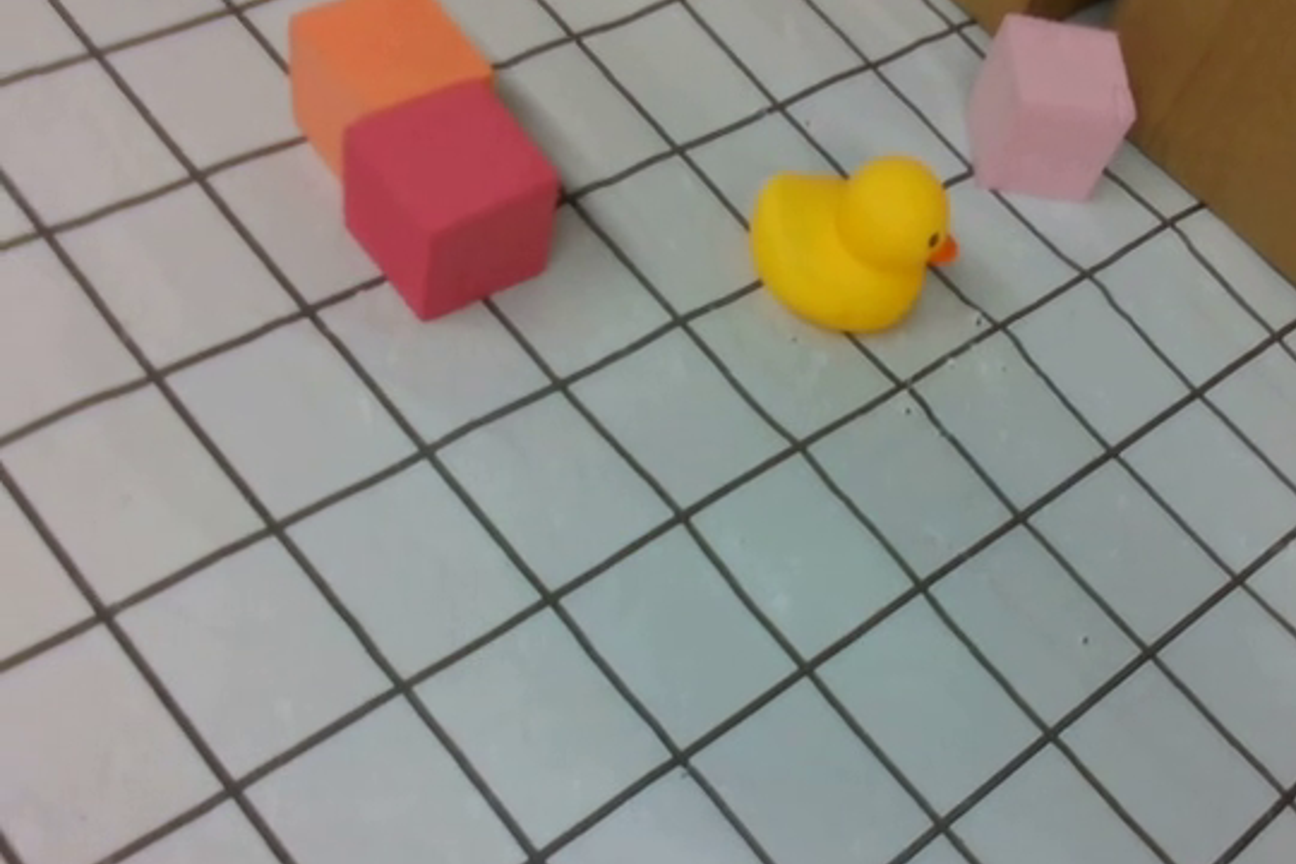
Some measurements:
To head to the yellow duck, should the pink cube at (1052, 106) move down or up in the image?

Down

From what you can see, is the yellow duck narrow enough to fit between fingers opened to 4 cm?

No

In relation to the pink cube at (1052, 106), is the yellow duck right or left in the image?

Left

